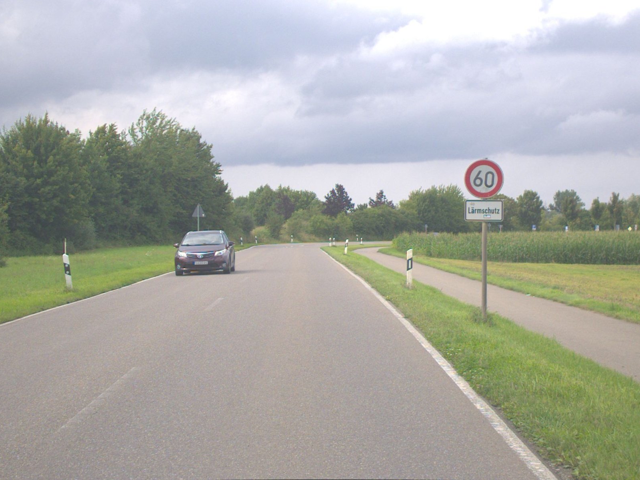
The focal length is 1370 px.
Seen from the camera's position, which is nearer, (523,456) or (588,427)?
(523,456)

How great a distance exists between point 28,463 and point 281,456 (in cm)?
160

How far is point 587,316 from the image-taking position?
1210 inches

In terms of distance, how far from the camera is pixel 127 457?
8801 millimetres

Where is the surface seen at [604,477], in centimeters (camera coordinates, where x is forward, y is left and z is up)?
(809, -168, -139)

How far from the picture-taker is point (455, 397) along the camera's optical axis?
11.8 m

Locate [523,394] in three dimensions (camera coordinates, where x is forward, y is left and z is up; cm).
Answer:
(1146, -170, -128)

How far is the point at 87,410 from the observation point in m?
10.9

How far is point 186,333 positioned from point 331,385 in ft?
20.6

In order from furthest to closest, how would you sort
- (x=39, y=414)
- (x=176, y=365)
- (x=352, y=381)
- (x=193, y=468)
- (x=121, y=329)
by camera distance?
(x=121, y=329) → (x=176, y=365) → (x=352, y=381) → (x=39, y=414) → (x=193, y=468)

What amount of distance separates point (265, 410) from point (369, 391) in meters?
1.49

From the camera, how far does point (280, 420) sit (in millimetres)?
10489

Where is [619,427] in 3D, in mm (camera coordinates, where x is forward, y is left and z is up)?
(10208, -2233, -1390)

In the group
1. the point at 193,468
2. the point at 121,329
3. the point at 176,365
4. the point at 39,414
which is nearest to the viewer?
the point at 193,468

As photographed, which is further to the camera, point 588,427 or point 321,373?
point 321,373

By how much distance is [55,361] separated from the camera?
49.5ft

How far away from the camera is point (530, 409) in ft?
35.1

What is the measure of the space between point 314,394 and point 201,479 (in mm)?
4023

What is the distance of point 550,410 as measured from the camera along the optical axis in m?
10.6

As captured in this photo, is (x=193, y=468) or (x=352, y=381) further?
(x=352, y=381)

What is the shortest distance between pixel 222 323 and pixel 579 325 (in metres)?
10.1

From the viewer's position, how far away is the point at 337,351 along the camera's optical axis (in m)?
16.1

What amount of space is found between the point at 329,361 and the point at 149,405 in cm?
390
